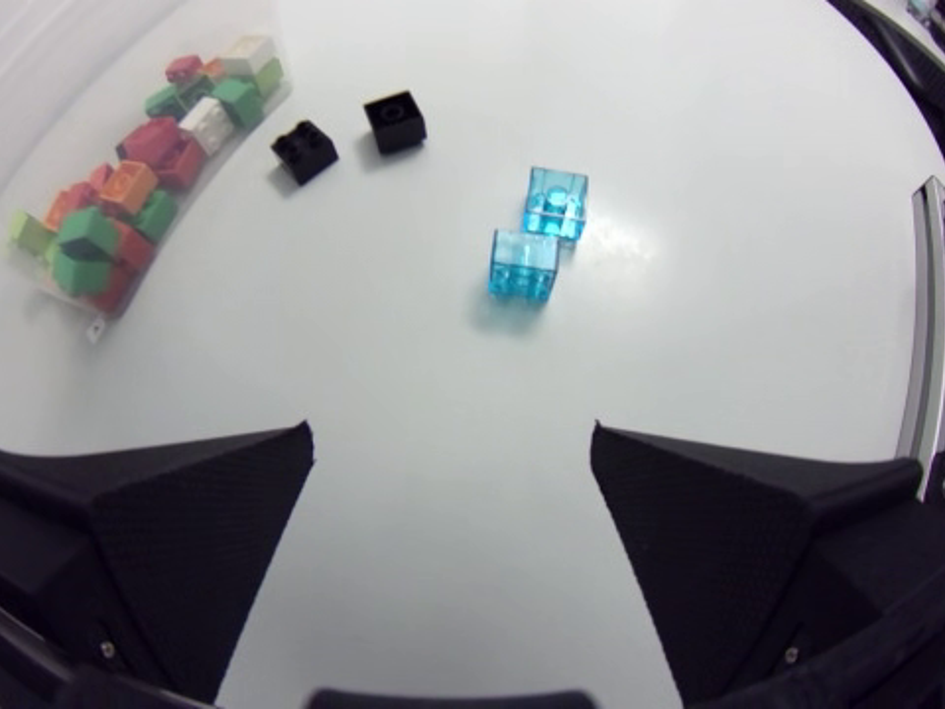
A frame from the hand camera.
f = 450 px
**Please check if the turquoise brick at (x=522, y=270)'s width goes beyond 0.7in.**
Yes

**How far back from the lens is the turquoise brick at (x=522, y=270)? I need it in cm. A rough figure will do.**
Depth: 20cm.

